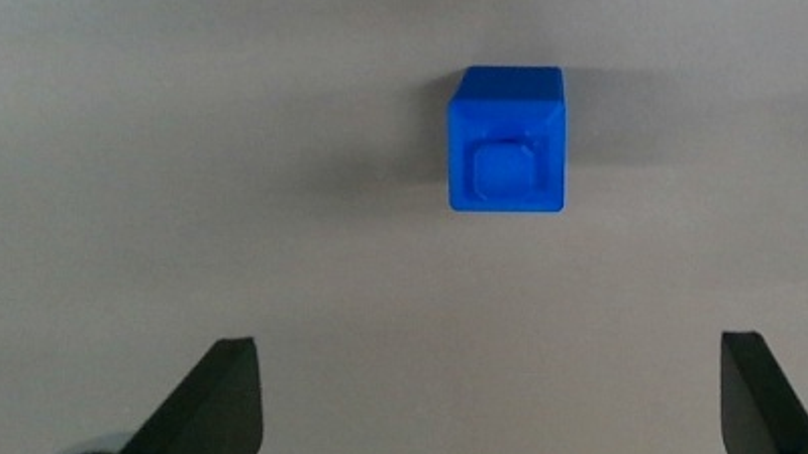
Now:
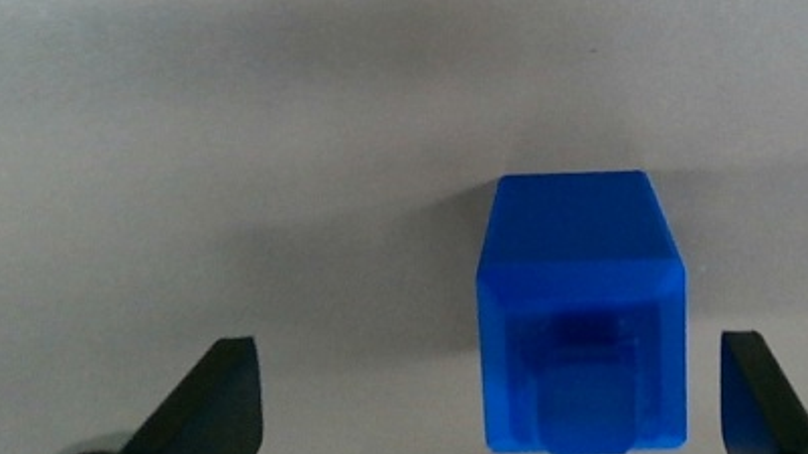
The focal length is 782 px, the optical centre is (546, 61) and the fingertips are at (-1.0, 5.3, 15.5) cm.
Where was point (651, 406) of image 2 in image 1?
[541, 184]
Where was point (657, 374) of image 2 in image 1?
[546, 166]
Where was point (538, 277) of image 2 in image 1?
[484, 109]
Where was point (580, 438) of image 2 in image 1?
[502, 194]
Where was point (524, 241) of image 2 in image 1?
[477, 94]
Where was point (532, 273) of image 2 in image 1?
[481, 107]
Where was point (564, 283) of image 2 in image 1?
[498, 113]
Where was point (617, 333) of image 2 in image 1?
[524, 139]
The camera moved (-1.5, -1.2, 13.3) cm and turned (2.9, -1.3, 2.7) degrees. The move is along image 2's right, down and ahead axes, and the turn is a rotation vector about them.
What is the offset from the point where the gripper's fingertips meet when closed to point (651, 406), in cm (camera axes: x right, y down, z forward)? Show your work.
Match in image 1: (541, 184)
Lens distortion: small
Corrected for the turn = (541, 184) rotated by (-2.9, 1.3, -2.7) degrees = (566, 225)
Parallax in y = 225 - 406 = -181 px
Pixels from centre = 225 - 61 = 164 px
Depth = (focal length · move down - pixels from centre · move ahead) / parallax = (782 · (-1.2) - 164 · 13.3) / (-181) = (-938.4 - 2181.2) / (-181) = -3119.6 / (-181) = 17.2 cm
Right of the camera = (x - centre x) · depth / focal length = (651 - 546) · 17.2 / 782 = 2.3 cm
Down from the camera = (y - centre y) · depth / focal length = (406 - 61) · 17.2 / 782 = 7.6 cm
From the fingertips = (right, down, depth) - fingertips = (2.3, 7.6, 17.2) - (-1.0, 5.3, 15.5) = (3.3, 2.3, 1.7) cm
If I closed now, would that point be between the fingertips? no
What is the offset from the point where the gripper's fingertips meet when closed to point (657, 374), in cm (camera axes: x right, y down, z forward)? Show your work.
Match in image 1: (546, 166)
Lens distortion: small
Corrected for the turn = (546, 166) rotated by (-2.9, 1.3, -2.7) degrees = (570, 206)
Parallax in y = 206 - 374 = -168 px
Pixels from centre = 206 - 61 = 145 px
Depth = (focal length · move down - pixels from centre · move ahead) / parallax = (782 · (-1.2) - 145 · 13.3) / (-168) = (-938.4 - 1928.5) / (-168) = -2866.9 / (-168) = 17.1 cm
Right of the camera = (x - centre x) · depth / focal length = (657 - 546) · 17.1 / 782 = 2.4 cm
Down from the camera = (y - centre y) · depth / focal length = (374 - 61) · 17.1 / 782 = 6.8 cm
From the fingertips = (right, down, depth) - fingertips = (2.4, 6.8, 17.1) - (-1.0, 5.3, 15.5) = (3.4, 1.5, 1.6) cm
If I closed now, would that point be between the fingertips? no
